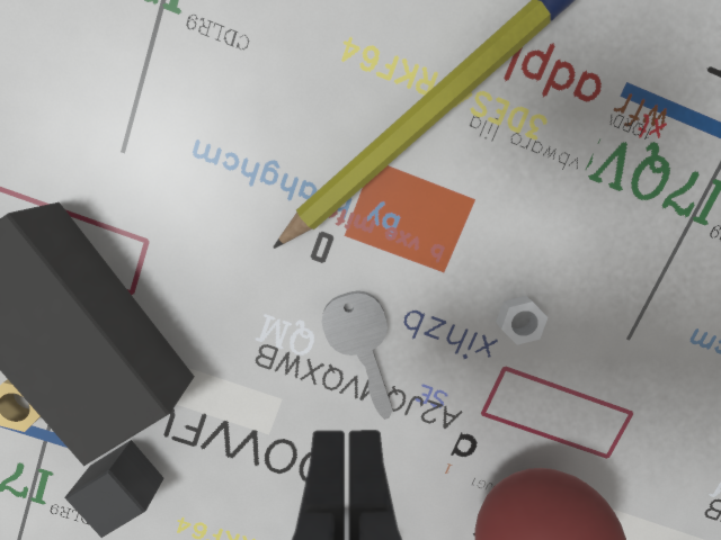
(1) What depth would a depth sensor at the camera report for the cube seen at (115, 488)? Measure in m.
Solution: 0.205 m.
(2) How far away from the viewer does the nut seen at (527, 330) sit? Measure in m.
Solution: 0.211 m.
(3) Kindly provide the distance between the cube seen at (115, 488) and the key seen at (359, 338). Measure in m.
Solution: 0.111 m.
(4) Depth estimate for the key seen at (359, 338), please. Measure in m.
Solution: 0.212 m.
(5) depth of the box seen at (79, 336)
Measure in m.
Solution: 0.180 m.
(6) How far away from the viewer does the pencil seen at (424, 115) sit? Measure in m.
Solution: 0.186 m.
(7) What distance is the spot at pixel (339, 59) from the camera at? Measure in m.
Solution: 0.190 m.
